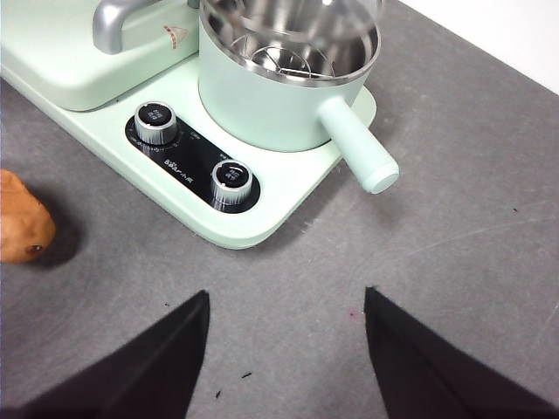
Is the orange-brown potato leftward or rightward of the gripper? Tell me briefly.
Left, as far as I can tell.
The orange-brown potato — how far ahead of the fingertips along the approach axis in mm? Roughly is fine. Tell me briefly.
That'd be 161 mm.
